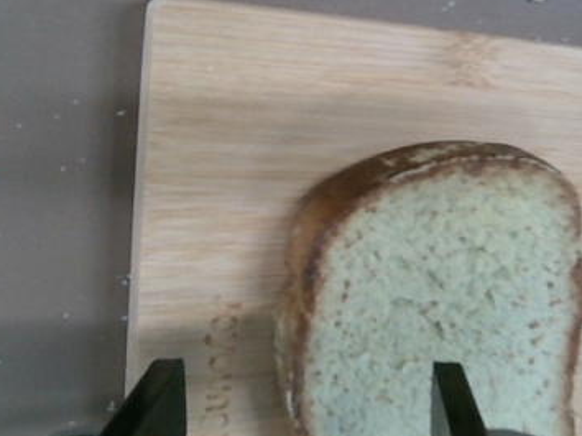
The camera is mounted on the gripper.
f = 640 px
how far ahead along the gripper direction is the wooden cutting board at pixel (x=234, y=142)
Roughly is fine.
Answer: 3 cm.
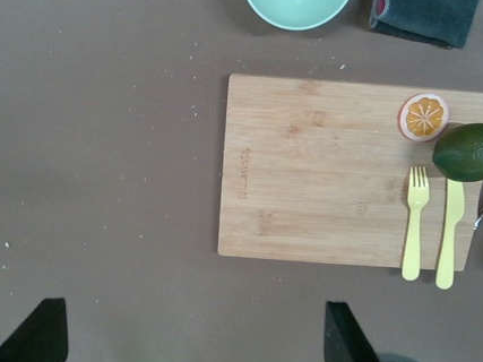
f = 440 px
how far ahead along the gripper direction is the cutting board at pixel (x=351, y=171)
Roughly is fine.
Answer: 38 cm.
